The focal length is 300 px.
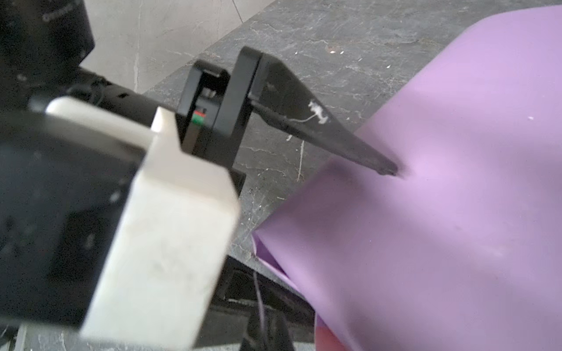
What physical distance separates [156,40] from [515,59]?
60.4cm

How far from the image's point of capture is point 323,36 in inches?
16.30

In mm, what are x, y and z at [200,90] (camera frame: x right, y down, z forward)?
(-36, -35, 127)

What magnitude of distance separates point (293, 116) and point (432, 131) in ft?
0.261

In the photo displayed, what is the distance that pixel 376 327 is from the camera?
114 mm

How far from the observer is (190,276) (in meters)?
0.054

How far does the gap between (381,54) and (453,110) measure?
0.208 metres

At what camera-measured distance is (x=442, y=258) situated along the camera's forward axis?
11.8 centimetres

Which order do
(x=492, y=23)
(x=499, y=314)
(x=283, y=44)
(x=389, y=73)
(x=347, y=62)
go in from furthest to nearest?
(x=283, y=44) → (x=347, y=62) → (x=389, y=73) → (x=492, y=23) → (x=499, y=314)

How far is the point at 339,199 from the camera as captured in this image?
154 millimetres

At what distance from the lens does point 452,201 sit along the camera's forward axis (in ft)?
0.427

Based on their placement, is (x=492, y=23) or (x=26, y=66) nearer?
(x=26, y=66)

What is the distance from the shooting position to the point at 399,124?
6.62 inches

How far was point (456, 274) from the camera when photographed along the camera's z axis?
0.113 metres

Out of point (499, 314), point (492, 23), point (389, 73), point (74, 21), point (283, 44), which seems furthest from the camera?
point (283, 44)

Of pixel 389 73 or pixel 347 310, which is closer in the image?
pixel 347 310

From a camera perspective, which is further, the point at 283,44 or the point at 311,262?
the point at 283,44

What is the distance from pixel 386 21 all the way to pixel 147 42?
45.8 centimetres

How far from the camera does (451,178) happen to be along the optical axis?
0.447ft

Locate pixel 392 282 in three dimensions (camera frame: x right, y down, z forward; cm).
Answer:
(4.4, 3.9, 12.0)

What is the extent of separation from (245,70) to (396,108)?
0.332ft

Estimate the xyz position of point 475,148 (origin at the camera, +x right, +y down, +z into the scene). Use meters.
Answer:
(0.090, -0.012, 0.140)

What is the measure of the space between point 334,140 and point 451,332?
3.03 inches
